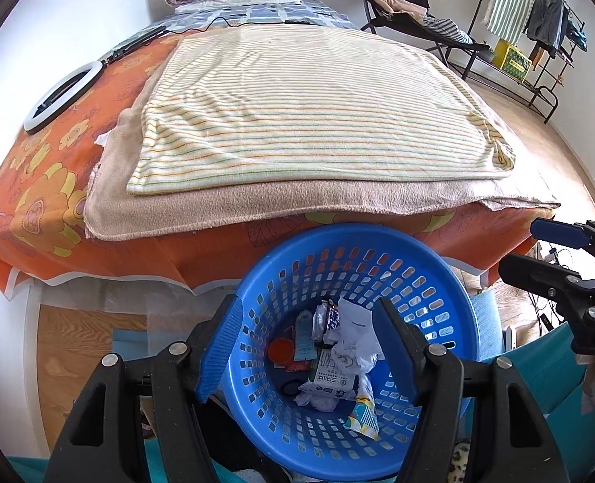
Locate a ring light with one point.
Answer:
[62, 96]

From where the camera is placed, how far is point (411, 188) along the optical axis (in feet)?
0.676

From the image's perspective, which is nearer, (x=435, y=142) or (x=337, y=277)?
(x=435, y=142)

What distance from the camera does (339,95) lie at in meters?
0.258

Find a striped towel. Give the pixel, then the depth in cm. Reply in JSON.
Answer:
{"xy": [313, 104], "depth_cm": 24.3}

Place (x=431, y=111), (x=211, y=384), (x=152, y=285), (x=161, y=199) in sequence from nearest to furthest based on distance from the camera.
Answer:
1. (x=211, y=384)
2. (x=161, y=199)
3. (x=431, y=111)
4. (x=152, y=285)

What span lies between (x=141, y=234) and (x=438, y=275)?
0.291m

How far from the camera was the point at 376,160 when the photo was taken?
0.700ft

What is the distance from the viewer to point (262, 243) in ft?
0.817

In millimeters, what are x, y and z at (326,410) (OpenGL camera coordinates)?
(45, -281, -341)

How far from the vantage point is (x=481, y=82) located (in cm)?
126.6

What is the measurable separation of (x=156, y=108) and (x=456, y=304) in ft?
1.301

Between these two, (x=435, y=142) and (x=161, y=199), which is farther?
(x=435, y=142)

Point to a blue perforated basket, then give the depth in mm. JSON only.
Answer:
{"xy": [345, 234], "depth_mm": 244}

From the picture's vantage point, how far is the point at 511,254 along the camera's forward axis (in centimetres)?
9.9

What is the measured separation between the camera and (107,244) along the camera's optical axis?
21.9cm

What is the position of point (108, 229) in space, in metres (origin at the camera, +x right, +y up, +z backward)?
(-0.169, 0.009, -0.174)

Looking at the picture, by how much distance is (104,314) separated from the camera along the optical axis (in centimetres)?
41.3

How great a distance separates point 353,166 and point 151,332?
46.1cm

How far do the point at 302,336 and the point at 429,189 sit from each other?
301 mm

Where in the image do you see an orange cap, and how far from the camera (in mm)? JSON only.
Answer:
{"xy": [281, 350], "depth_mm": 385}

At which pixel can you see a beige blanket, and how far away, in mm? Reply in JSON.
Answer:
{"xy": [265, 202], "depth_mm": 189}
